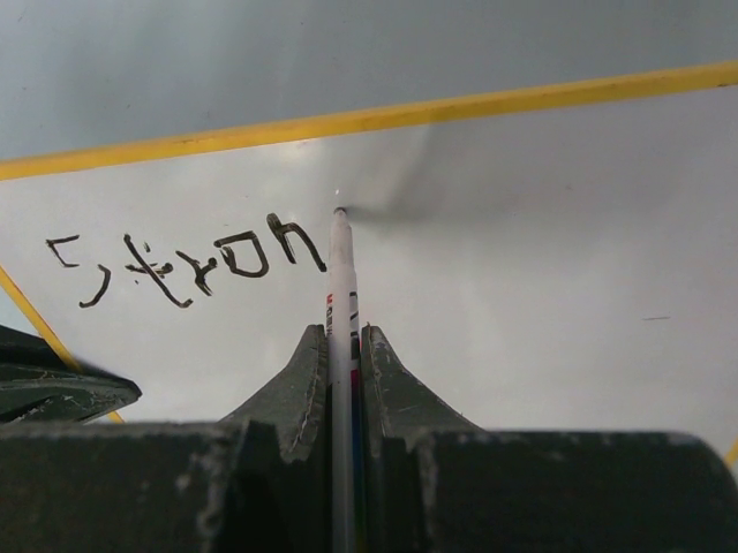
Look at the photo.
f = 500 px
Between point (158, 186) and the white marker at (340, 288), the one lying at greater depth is point (158, 186).
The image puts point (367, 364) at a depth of 4in.
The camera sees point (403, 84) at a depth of 16in.
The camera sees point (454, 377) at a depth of 9in.
